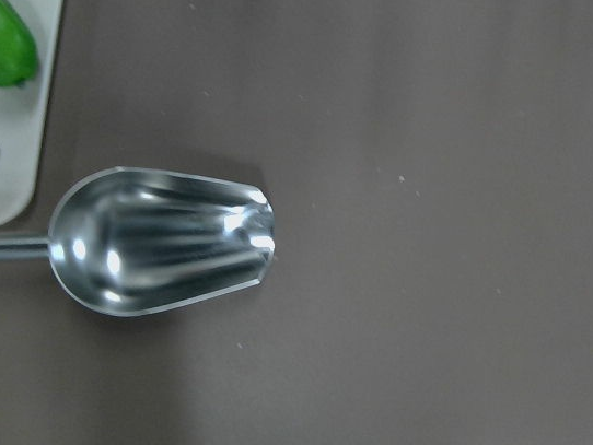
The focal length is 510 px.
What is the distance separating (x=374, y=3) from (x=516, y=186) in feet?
0.582

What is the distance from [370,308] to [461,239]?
8.8 cm

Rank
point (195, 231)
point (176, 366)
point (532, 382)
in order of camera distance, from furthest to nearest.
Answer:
1. point (532, 382)
2. point (176, 366)
3. point (195, 231)

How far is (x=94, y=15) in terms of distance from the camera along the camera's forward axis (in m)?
0.355

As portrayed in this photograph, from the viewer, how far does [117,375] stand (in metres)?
0.374

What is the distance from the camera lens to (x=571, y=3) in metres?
0.382

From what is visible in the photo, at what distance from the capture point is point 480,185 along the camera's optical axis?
0.387 meters

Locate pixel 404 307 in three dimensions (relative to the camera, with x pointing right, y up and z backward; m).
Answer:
(0.083, -0.066, -0.389)

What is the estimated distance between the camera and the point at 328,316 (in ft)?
1.261

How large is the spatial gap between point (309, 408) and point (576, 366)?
218 millimetres

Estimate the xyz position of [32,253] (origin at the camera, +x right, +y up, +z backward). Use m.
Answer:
(-0.164, -0.019, -0.319)

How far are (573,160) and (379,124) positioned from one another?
6.28 inches

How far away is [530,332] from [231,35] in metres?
0.324

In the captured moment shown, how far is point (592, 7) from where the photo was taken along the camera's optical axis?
38.4 centimetres

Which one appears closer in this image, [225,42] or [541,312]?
[225,42]

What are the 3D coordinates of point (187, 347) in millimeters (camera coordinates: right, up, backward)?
(-80, -92, -377)

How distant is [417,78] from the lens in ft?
1.237

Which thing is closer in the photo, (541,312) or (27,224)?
(27,224)

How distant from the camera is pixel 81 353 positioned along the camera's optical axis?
1.217 feet

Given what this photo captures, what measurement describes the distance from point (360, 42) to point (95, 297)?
0.257 metres

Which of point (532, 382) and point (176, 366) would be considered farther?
point (532, 382)

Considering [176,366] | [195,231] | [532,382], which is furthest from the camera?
[532,382]

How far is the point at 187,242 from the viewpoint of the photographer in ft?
1.162
